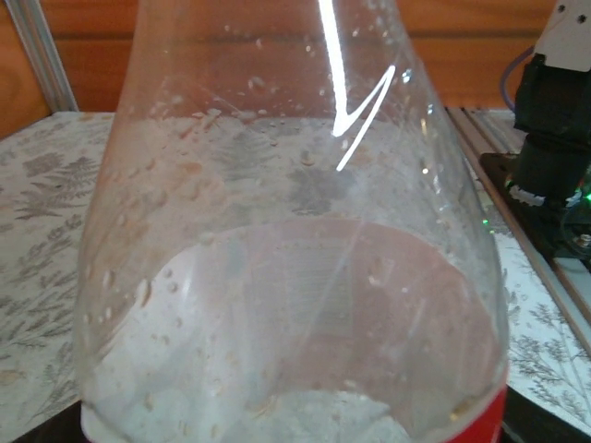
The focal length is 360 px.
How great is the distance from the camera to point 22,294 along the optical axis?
295 millimetres

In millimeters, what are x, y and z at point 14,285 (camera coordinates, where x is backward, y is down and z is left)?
(-304, 55, 241)

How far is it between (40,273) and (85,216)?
0.090m

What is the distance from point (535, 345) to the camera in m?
0.250

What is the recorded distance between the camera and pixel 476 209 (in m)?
0.376

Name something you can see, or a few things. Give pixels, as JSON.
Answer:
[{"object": "red label", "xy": [494, 415]}]

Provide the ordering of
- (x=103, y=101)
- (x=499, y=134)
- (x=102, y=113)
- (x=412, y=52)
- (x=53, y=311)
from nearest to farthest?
(x=53, y=311)
(x=499, y=134)
(x=412, y=52)
(x=102, y=113)
(x=103, y=101)

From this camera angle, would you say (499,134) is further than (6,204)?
Yes

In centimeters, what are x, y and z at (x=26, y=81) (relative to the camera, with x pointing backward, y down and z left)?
(-65.9, -25.7, 49.9)

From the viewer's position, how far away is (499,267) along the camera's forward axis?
12.24 inches

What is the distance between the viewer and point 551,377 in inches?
9.08

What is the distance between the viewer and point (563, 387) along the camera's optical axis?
8.87 inches

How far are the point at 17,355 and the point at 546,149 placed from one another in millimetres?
476

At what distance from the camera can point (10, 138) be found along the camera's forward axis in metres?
0.572

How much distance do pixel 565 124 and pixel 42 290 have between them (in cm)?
47.3

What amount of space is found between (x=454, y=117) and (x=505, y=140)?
10.9 cm

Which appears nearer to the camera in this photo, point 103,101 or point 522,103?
point 522,103

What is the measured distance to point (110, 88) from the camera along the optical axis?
697mm
